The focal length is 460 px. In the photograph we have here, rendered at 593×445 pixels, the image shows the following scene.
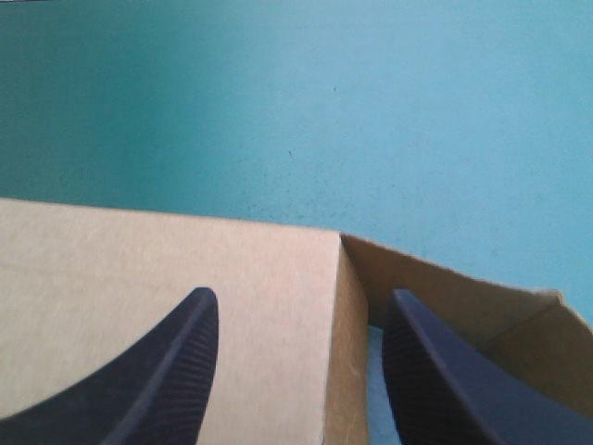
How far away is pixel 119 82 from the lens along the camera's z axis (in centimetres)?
50.7

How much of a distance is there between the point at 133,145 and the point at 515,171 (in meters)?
0.38

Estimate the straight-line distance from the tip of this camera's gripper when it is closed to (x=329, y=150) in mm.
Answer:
347

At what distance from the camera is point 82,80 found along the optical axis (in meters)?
0.51

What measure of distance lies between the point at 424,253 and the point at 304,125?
17.5cm

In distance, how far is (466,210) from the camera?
1.388 feet

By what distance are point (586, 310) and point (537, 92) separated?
0.720ft

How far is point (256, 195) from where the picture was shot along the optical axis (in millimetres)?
442

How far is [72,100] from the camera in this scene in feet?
1.64

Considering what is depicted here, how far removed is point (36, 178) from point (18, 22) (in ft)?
0.72

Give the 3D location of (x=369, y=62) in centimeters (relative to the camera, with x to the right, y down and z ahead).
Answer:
(8.0, -15.0, 49.9)

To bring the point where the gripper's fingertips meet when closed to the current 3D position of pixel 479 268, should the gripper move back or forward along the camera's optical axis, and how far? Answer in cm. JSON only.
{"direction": "forward", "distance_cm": 27.9}

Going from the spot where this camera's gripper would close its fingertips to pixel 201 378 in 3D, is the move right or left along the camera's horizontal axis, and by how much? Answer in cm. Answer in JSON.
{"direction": "left", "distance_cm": 2.3}

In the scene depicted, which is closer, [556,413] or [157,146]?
[556,413]

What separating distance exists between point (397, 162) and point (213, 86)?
21.3 centimetres

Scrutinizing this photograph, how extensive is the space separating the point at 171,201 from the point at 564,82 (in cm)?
41.5

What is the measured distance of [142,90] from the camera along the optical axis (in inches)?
19.72

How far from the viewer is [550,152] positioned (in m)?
0.44

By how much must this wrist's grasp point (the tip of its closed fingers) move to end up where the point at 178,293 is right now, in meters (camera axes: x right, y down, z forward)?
(-0.067, 0.020, 0.137)

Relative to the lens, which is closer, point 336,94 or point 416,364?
point 416,364

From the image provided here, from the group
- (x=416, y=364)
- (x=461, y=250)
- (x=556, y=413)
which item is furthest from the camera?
(x=461, y=250)

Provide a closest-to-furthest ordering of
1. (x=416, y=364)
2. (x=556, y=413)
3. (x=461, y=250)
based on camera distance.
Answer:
(x=556, y=413) → (x=416, y=364) → (x=461, y=250)

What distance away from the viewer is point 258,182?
44.8cm

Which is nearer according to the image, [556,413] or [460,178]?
[556,413]

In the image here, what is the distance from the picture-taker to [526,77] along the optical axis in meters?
0.48

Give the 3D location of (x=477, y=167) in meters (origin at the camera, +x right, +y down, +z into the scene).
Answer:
(0.174, -0.032, 0.440)

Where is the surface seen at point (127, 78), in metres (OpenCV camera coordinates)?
(-0.185, -0.135, 0.508)
